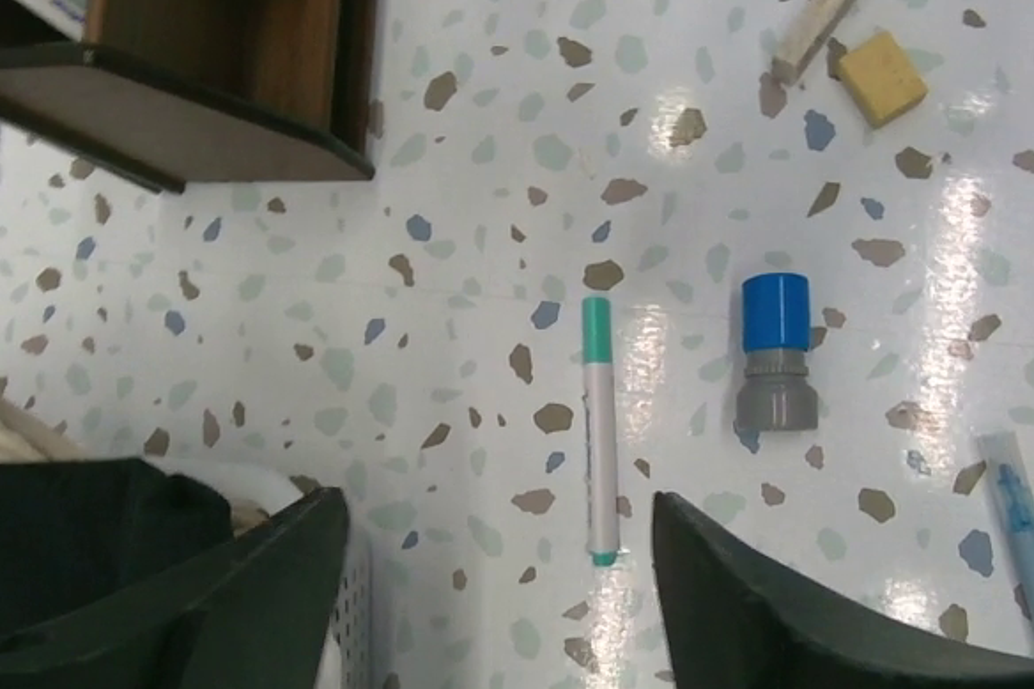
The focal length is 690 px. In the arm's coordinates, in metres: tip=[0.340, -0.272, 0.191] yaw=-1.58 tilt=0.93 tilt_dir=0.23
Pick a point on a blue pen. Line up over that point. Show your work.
Blue pen: at (1013, 496)
Spot straight below the gripper: (628, 463)
Offset right in the picture ≈ 0.154 m
Offset up in the picture ≈ -0.010 m
Picture right, in the arm's axes = (cos(yaw), sin(yaw)) = (cos(-1.58), sin(-1.58)) = (-0.009, -1.000)
Picture up, in the arm's axes = (-sin(yaw), cos(yaw)) = (1.000, -0.009)
Move = offset right × picture right + offset up × picture up = 0.154 × (-0.009, -1.000) + (-0.010) × (1.000, -0.009) = (-0.011, -0.154) m
Target = tip + move = (0.340, -0.272) + (-0.011, -0.154) = (0.329, -0.426) m
Distance to move = √((-0.011)² + (-0.154)²) = 0.154 m
Lined up before moving (within 0.02 m)? 0.154 ≥ 0.02, so no
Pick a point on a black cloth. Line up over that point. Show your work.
Black cloth: at (54, 535)
Spot straight below the gripper: (628, 463)
Offset right in the picture ≈ -0.170 m
Offset up in the picture ≈ -0.021 m
Picture right, in the arm's axes = (cos(yaw), sin(yaw)) = (cos(-1.58), sin(-1.58)) = (-0.009, -1.000)
Picture up, in the arm's axes = (-sin(yaw), cos(yaw)) = (1.000, -0.009)
Move = offset right × picture right + offset up × picture up = -0.170 × (-0.009, -1.000) + (-0.021) × (1.000, -0.009) = (-0.019, 0.170) m
Target = tip + move = (0.340, -0.272) + (-0.019, 0.170) = (0.321, -0.102) m
Distance to move = √((-0.019)² + 0.170²) = 0.171 m
Lined up before moving (within 0.02 m)? 0.171 ≥ 0.02, so no
